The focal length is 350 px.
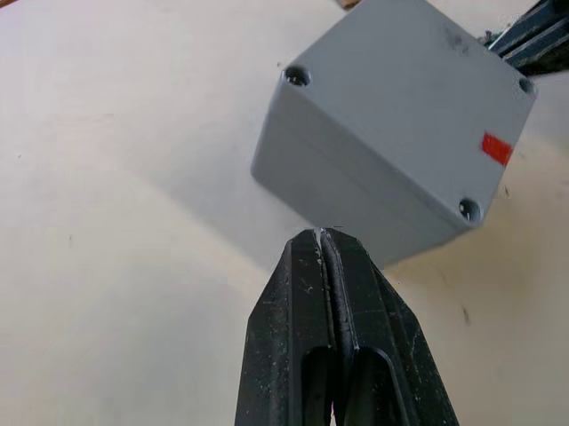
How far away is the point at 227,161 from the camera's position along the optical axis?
5.63 inches

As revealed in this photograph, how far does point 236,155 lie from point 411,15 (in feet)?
0.28

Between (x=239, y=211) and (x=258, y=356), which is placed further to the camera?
(x=239, y=211)

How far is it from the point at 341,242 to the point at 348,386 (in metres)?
0.04

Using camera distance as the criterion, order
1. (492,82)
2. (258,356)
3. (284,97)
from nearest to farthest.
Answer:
1. (258,356)
2. (284,97)
3. (492,82)

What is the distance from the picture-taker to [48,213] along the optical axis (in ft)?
0.39

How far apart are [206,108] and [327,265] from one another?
10.3cm

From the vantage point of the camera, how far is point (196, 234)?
129mm

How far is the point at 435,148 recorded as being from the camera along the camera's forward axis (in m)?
0.10

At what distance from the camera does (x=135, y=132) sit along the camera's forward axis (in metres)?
0.14

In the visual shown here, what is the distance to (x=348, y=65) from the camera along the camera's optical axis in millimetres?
109

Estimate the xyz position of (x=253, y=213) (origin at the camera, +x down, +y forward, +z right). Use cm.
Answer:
(0.0, 13.9, -1.2)

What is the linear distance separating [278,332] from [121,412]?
76 millimetres

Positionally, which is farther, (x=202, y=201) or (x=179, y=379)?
(x=202, y=201)

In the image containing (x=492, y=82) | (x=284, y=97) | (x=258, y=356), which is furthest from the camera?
(x=492, y=82)

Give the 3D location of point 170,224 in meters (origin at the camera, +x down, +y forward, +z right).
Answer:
(0.004, 0.127, -0.042)

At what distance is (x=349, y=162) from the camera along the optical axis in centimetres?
10.6

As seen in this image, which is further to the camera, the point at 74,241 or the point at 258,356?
the point at 74,241

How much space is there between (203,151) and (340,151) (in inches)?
2.45

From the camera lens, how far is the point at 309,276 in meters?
0.07

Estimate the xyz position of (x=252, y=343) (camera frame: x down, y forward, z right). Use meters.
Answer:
(0.022, 0.060, -0.005)

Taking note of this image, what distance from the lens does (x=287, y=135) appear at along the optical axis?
113mm

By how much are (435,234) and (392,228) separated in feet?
0.05
